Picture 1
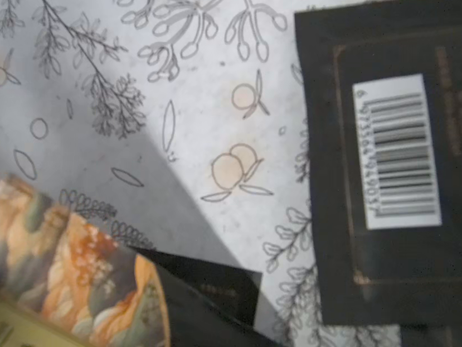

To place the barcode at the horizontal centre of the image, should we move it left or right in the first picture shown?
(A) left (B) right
(A) left
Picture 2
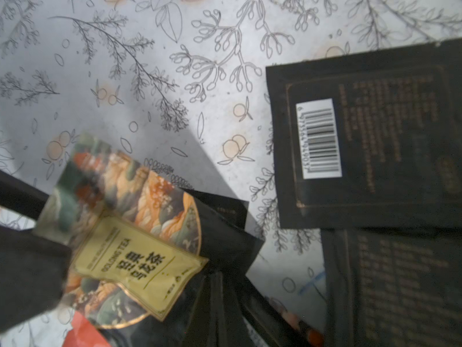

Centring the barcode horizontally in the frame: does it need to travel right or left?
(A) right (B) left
(B) left
